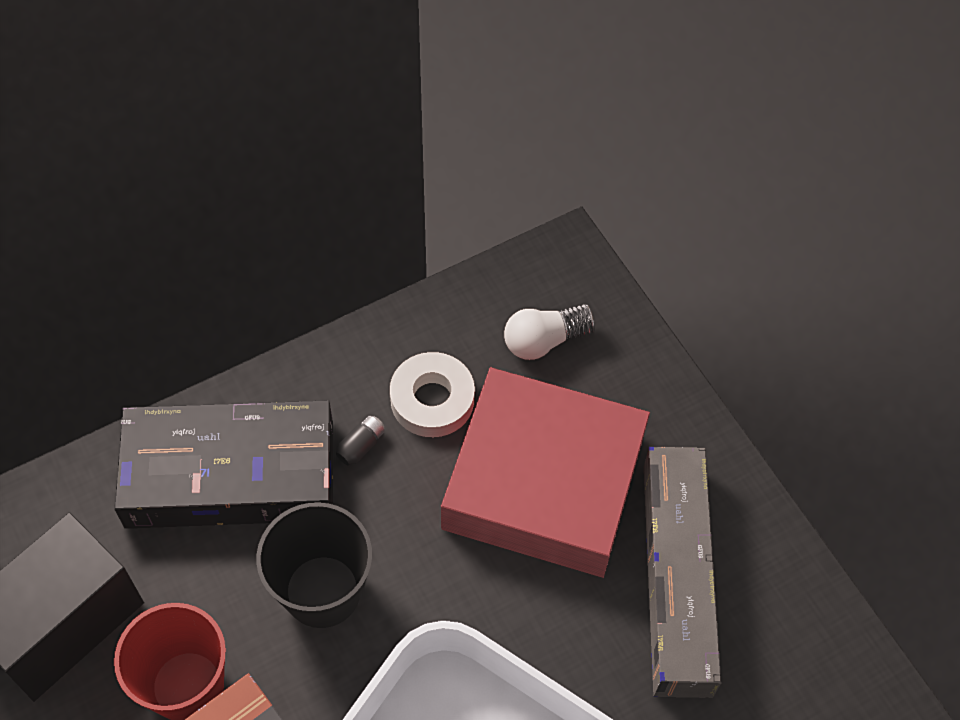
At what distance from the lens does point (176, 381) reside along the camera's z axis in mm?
1822

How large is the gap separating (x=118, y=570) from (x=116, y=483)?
0.10 m

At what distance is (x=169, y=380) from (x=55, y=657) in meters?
0.81

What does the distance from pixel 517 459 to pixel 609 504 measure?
8.0 cm

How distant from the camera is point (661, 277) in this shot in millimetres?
2156

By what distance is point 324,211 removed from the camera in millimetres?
1687

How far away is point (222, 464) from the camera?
1103mm

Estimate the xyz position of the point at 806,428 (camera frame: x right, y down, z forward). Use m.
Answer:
(0.470, 0.099, 2.035)

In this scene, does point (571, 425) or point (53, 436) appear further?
point (53, 436)

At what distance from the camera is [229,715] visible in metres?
0.97

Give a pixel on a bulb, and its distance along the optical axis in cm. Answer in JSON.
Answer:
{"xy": [545, 330], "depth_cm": 117.0}

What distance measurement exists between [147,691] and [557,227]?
0.53m

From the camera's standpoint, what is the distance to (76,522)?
1.04m

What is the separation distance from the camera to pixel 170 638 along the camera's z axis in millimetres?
1043

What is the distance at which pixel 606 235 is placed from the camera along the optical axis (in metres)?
2.19

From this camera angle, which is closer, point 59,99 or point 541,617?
point 541,617

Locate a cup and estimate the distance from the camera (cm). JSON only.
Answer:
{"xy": [315, 562], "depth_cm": 110.4}

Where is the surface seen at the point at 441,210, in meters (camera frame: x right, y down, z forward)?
(-0.060, -0.234, 2.209)

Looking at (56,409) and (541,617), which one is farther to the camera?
(56,409)
